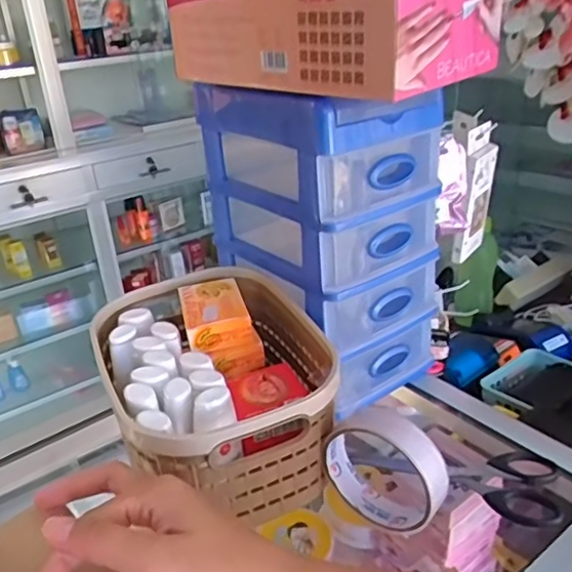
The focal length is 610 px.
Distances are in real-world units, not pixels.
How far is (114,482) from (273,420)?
4.17 inches

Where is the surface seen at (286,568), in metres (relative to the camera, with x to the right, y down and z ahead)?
(0.000, 0.133, 0.287)

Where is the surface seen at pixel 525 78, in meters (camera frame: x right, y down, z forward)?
(0.438, -0.379, 1.109)

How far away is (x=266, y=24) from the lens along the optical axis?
0.41m

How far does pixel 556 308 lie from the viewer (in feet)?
3.67

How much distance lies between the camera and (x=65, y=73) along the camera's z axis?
203.9 cm

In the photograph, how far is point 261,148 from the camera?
0.51 meters

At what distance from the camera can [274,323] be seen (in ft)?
1.78

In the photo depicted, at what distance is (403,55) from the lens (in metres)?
0.36

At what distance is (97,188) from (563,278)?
4.006 ft

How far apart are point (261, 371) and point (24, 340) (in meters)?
1.52

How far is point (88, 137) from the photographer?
186.9 centimetres

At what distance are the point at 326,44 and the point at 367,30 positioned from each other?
0.03m

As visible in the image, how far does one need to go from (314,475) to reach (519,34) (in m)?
0.97

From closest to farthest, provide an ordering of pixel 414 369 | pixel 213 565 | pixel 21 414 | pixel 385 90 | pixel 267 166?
1. pixel 213 565
2. pixel 385 90
3. pixel 267 166
4. pixel 414 369
5. pixel 21 414

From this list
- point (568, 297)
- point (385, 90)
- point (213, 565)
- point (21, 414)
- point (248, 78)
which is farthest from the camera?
point (21, 414)

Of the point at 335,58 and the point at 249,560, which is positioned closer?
the point at 249,560

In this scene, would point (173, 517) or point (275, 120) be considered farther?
point (275, 120)

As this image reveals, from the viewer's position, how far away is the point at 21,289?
69.05 inches

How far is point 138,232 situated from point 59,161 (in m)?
0.32

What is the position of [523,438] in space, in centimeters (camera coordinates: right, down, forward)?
(19.0, 12.2, 48.6)

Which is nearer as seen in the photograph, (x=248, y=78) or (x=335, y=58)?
(x=335, y=58)

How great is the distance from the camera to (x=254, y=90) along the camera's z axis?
44.5 cm
